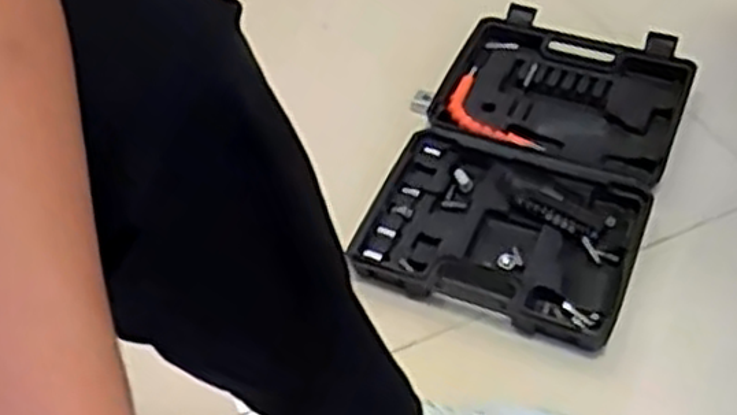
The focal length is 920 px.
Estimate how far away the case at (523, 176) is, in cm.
93.3
